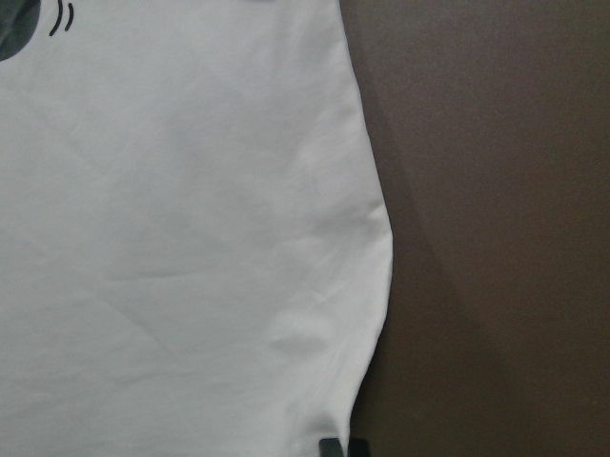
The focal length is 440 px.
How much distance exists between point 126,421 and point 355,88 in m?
0.205

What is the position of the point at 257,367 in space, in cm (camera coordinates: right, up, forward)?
(-2.4, -6.9, 21.5)

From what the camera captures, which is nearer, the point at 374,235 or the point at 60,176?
the point at 374,235

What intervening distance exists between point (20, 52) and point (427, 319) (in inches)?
10.69

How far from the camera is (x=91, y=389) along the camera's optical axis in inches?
9.08

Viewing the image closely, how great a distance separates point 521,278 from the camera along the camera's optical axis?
19.6 centimetres

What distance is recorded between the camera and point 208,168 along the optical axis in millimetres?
227

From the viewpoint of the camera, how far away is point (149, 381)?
0.737 ft

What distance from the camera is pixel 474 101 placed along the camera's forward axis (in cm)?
20.6

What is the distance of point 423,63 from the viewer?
212mm

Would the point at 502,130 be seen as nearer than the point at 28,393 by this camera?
Yes

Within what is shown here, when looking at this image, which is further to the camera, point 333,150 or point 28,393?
point 28,393

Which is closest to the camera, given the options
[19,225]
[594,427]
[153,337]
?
[594,427]

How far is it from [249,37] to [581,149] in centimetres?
16.8

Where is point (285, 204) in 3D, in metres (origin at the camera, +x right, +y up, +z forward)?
(-0.010, 0.011, 0.219)

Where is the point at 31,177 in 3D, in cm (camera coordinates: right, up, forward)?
(-15.5, 2.8, 24.8)

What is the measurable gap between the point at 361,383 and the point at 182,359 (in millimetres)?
90

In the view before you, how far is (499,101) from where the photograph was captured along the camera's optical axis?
0.203 meters

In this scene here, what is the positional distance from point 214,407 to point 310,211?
0.108 metres

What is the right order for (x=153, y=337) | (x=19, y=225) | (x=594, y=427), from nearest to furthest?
1. (x=594, y=427)
2. (x=153, y=337)
3. (x=19, y=225)

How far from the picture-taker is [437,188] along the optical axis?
20.6 centimetres

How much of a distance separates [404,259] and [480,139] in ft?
0.216

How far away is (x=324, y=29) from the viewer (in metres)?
0.223
